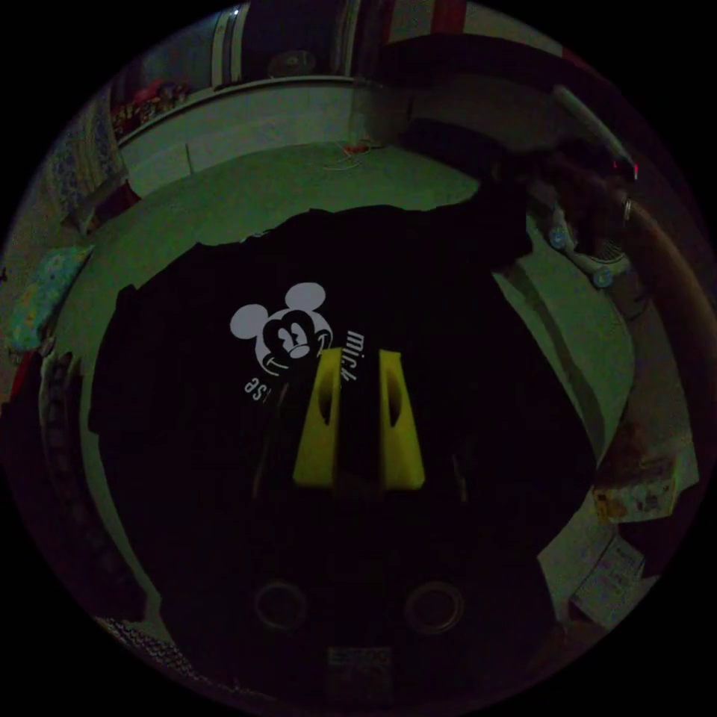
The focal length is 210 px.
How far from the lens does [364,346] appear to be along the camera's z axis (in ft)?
1.00

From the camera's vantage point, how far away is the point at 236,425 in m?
0.26

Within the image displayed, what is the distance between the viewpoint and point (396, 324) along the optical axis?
323 millimetres

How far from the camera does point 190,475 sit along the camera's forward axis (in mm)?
223

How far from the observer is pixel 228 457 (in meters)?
0.24
